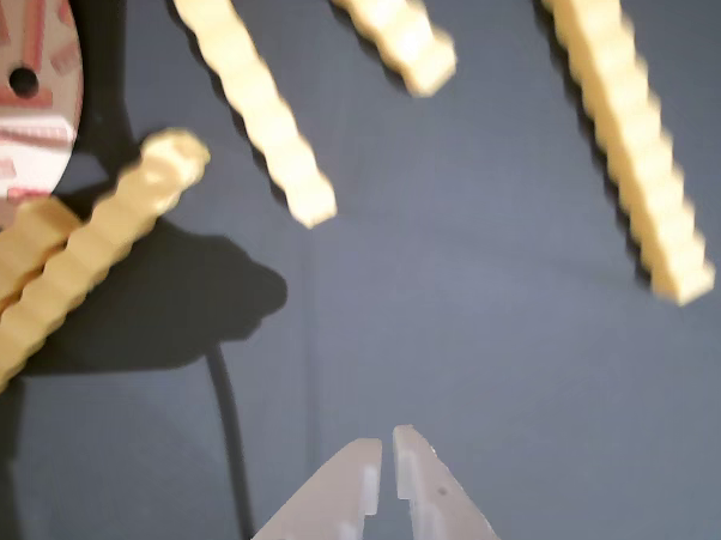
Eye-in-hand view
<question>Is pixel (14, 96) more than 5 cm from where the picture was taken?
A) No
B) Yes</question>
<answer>B</answer>
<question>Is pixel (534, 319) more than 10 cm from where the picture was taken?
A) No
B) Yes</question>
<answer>B</answer>
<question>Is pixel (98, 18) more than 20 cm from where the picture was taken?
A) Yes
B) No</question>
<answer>B</answer>
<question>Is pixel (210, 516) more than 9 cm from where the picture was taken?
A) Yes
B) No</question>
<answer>A</answer>
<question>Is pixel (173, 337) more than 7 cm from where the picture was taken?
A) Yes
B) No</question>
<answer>A</answer>
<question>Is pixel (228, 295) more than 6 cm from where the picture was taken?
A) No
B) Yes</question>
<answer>B</answer>
